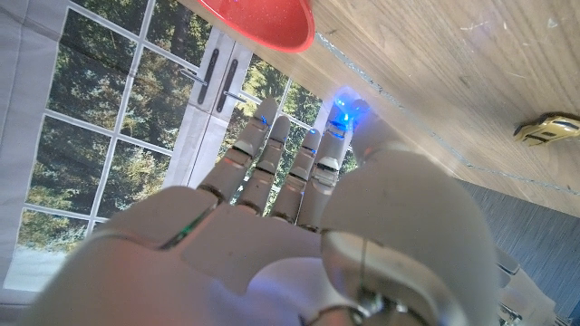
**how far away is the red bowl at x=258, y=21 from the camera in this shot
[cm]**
24.7cm

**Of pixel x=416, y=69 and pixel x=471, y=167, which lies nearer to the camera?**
Pixel x=416, y=69

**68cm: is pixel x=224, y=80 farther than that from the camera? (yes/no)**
No

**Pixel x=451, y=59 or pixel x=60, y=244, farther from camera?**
Pixel x=60, y=244

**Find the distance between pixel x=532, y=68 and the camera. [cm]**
17.7cm

